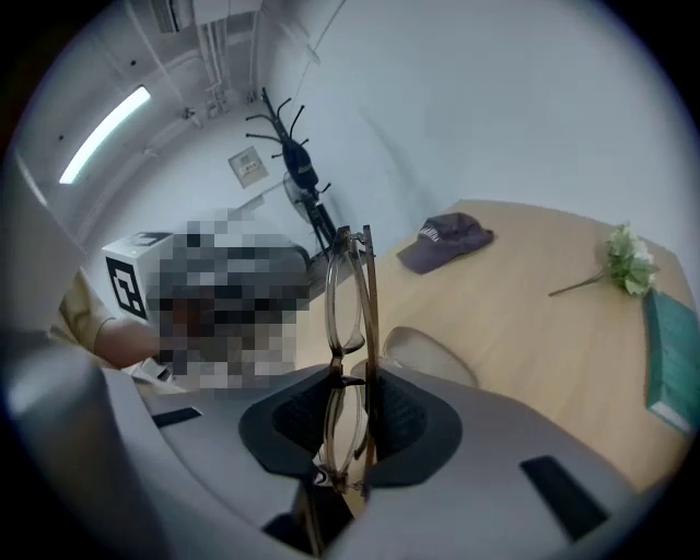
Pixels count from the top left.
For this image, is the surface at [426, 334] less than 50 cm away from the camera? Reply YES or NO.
YES
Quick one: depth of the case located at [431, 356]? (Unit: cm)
26.6 cm
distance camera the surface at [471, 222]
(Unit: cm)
46.2 cm
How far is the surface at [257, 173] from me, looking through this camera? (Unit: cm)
236.8 cm
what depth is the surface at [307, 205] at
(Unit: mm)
1081 mm
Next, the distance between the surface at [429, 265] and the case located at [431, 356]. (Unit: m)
0.267 m
